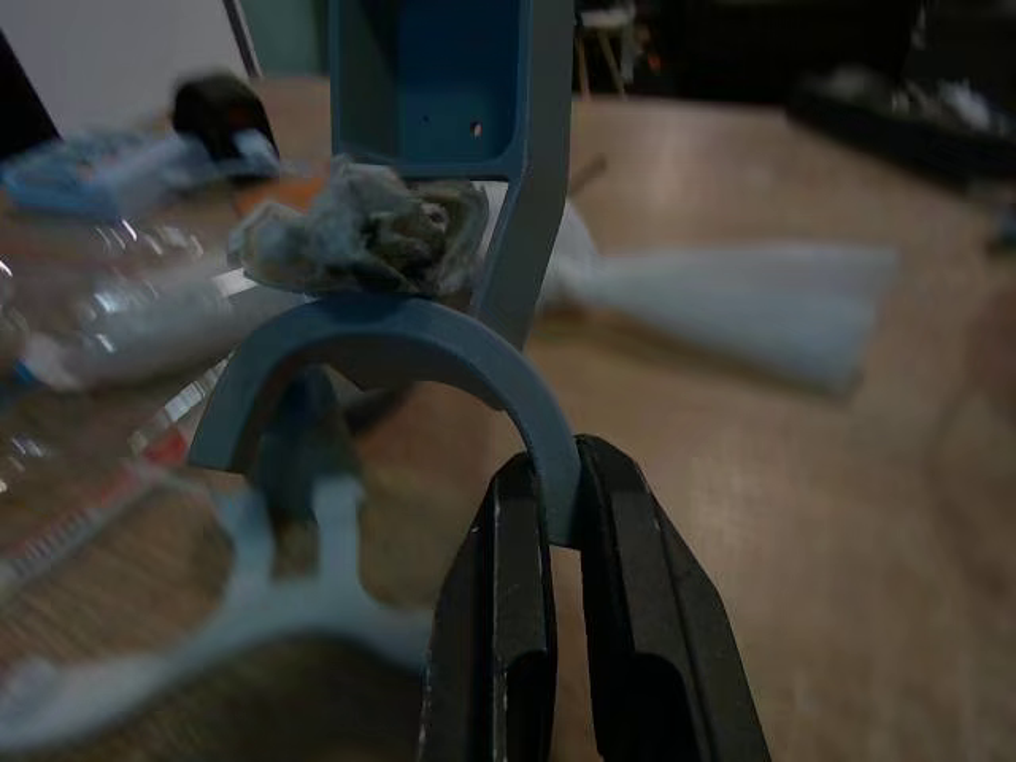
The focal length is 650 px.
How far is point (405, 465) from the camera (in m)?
0.174
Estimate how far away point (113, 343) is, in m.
0.195
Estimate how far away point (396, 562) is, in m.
0.153
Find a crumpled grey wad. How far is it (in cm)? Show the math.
Location: (361, 237)
Endpoints: (346, 290), (372, 166)
Size in pixels = √((372 - 346)² + (290 - 166)²) = 127 px
Physical size ≈ 2.0 cm
Depth = focal length · physical size / size in pixels = 650 · 2.0 / 127 = 10.2 cm
